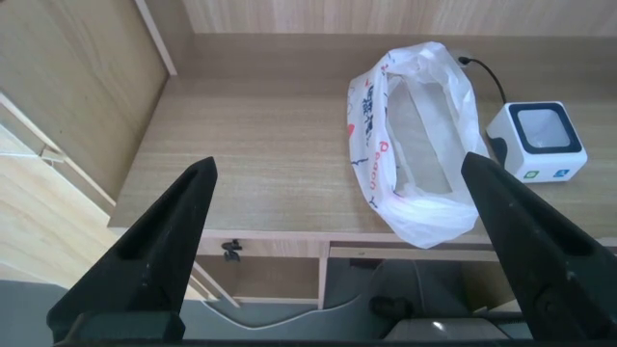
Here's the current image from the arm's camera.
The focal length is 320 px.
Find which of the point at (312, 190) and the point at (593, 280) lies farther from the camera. point at (312, 190)
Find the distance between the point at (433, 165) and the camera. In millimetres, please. 481
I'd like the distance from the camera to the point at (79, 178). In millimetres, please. 428
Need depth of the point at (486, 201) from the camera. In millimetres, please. 112
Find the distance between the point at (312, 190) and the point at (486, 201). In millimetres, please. 351
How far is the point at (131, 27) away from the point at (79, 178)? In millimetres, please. 245
